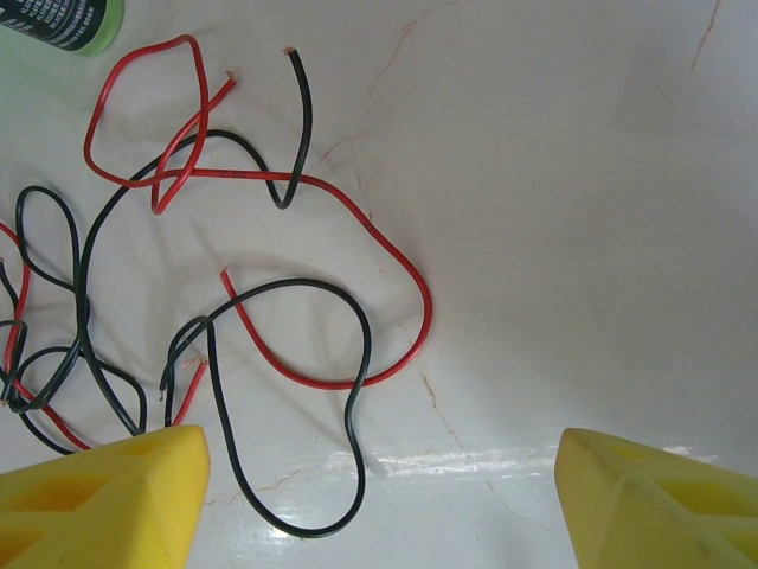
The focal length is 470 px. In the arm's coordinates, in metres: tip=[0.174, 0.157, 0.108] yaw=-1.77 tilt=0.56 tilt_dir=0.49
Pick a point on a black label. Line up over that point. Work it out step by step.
Black label: at (66, 24)
Going straight down, the gripper lands at: (473, 360)
Error right in the image ≈ -0.192 m
Error up in the image ≈ 0.154 m
Image right, in the arm's axes = (cos(yaw), sin(yaw)) = (cos(-1.77), sin(-1.77)) = (-0.198, -0.980)
Image up, in the arm's axes = (-sin(yaw), cos(yaw)) = (0.980, -0.198)
Move = error right × image right + error up × image up = -0.192 × (-0.198, -0.980) + 0.154 × (0.980, -0.198) = (0.189, 0.158) m
Target = tip + move = (0.174, 0.157) + (0.189, 0.158) = (0.363, 0.315) m
Length of the move = √(0.189² + 0.158²) = 0.246 m
Lined up already (within 0.02 m)? 0.246 ≥ 0.02, so no
